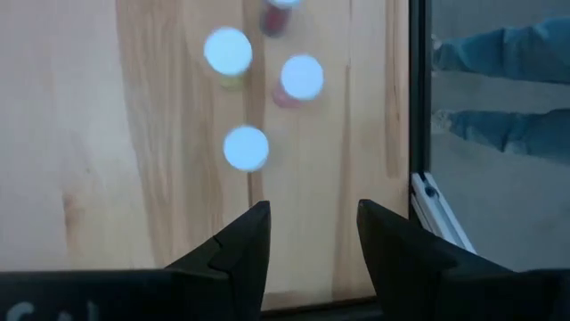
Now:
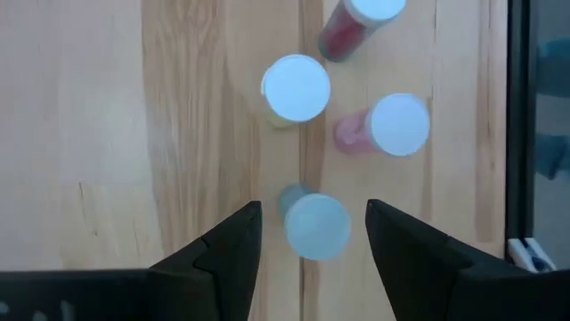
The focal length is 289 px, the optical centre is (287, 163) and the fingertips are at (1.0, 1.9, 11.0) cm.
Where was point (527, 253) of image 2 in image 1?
[423, 184]
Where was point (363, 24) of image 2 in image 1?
[277, 6]
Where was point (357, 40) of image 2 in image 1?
[284, 18]
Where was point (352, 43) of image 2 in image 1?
[281, 21]
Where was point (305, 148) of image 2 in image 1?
[248, 102]
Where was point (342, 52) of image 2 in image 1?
[274, 28]
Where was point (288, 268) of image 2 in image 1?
[238, 186]
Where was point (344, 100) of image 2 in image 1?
[278, 68]
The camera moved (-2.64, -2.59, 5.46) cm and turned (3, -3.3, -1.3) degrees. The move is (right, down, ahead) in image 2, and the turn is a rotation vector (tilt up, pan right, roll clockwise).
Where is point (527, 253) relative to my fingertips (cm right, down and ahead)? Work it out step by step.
In image 1: (423, 184)
Lens distortion: small
Without the rotation = (423, 184) rotated by (-3, 3.3, 1.3) degrees = (444, 204)
Shift in x = 444 - 527 = -83 px
Pixels from centre = 444 - 287 = 157 px
Depth = (focal length * move right - pixels from centre * move ahead) / shift = (289 * (-2.64) - 157 * 5.46) / (-83) = (-762.96 - 857.22) / (-83) = -1620.18 / (-83) = 19.5 cm
Right of the camera ~ 16.4 cm
Down from the camera ~ 6.2 cm
Offset = (right, down, depth) - fingertips = (16.4, 6.2, 19.5) - (1.0, 1.9, 11.0) = (15.4, 4.3, 8.5) cm
Is that point where the fingertips would close? no
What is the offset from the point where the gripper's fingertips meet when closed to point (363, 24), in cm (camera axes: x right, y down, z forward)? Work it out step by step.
In image 1: (277, 6)
Lens distortion: small
Without the rotation = (277, 6) rotated by (-3, 3.3, 1.3) degrees = (297, 25)
Shift in x = 297 - 363 = -66 px
Pixels from centre = 297 - 287 = 10 px
Depth = (focal length * move right - pixels from centre * move ahead) / shift = (289 * (-2.64) - 10 * 5.46) / (-66) = (-762.96 - 54.6) / (-66) = -817.56 / (-66) = 12.4 cm
Right of the camera = (x - centre x) * depth / focal length = (363 - 287) * 12.4 / 289 = 3.3 cm
Down from the camera = (y - centre y) * depth / focal length = (24 - 163) * 12.4 / 289 = -6.0 cm
Offset = (right, down, depth) - fingertips = (3.3, -6.0, 12.4) - (1.0, 1.9, 11.0) = (2.3, -7.9, 1.4) cm
Is that point where the fingertips would close? no
